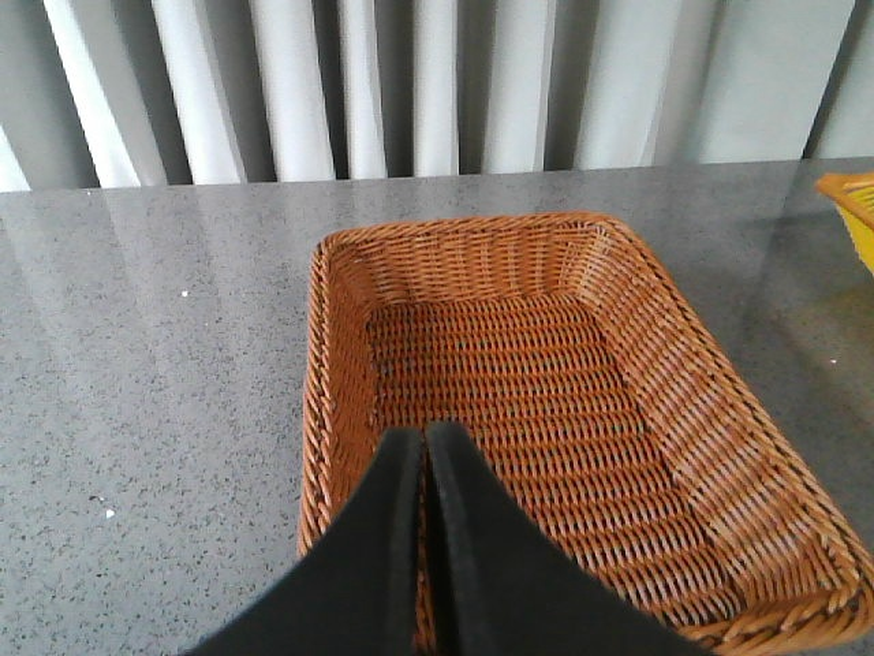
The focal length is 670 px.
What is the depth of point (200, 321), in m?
0.522
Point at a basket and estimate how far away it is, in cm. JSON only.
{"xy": [541, 331], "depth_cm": 49.3}
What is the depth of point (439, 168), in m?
0.726
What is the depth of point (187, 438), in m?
0.428
